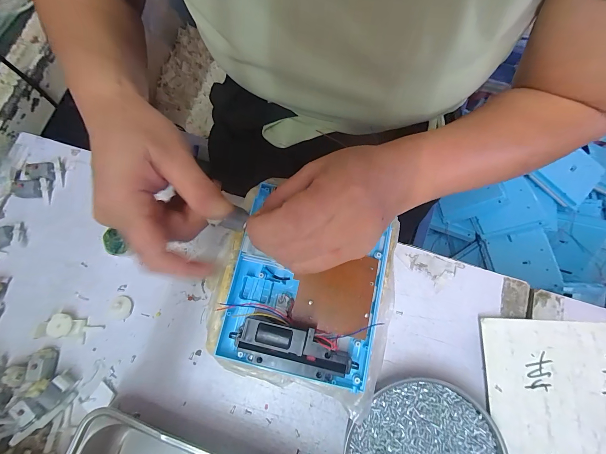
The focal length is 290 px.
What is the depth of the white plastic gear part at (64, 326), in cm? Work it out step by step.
Opposite edges: (42, 322), (103, 329)
Physical size ≈ 6.1 cm
Apparent size = √((103 - 42)² + (329 - 322)²) = 61 px
Depth = focal length · physical size / apparent size = 290 · 6.1 / 61 = 29.0 cm
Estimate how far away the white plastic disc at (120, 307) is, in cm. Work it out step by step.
Opposite edges: (121, 295), (121, 320)
Physical size ≈ 2.6 cm
Apparent size = 320 - 295 = 25 px
Depth = focal length · physical size / apparent size = 290 · 2.6 / 25 = 30.2 cm
